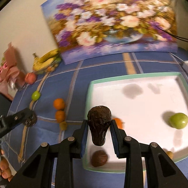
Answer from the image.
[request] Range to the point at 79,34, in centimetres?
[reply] 32 centimetres
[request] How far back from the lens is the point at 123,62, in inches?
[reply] 12 inches
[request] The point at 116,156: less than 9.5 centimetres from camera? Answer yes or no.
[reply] no
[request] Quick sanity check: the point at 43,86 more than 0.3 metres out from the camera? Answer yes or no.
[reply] yes
